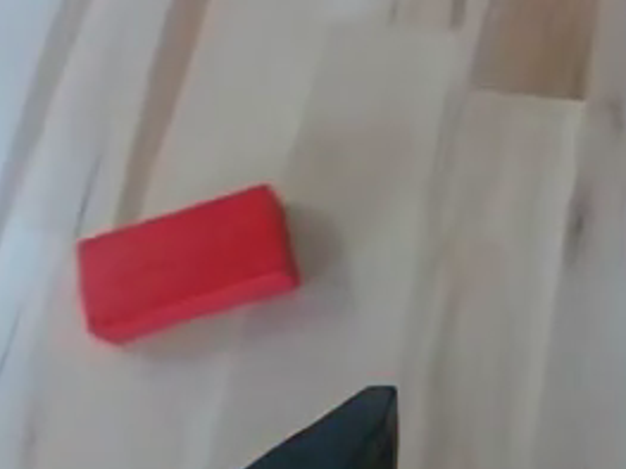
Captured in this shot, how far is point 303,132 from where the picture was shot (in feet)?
0.85

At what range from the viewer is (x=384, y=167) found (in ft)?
0.81

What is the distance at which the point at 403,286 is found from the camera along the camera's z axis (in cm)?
23.0

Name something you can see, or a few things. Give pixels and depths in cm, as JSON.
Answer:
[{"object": "red block", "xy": [186, 265], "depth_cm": 23.6}]

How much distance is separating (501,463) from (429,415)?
0.02m

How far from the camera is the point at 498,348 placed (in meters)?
0.21

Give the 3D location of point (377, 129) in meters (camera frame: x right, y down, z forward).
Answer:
(0.022, -0.034, 0.253)

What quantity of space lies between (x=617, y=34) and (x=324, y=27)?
0.325 ft

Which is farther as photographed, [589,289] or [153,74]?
[153,74]

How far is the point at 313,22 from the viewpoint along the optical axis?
0.908ft

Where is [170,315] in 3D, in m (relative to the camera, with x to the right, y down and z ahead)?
(-0.040, 0.024, 0.239)

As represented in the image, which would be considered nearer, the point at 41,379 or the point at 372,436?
the point at 372,436

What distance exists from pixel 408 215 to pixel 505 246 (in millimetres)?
32

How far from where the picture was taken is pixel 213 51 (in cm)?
28.3

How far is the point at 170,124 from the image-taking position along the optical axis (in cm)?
27.6

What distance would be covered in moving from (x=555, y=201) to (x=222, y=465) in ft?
0.41

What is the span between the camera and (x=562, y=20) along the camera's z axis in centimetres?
25.0

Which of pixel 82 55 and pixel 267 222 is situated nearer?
pixel 267 222
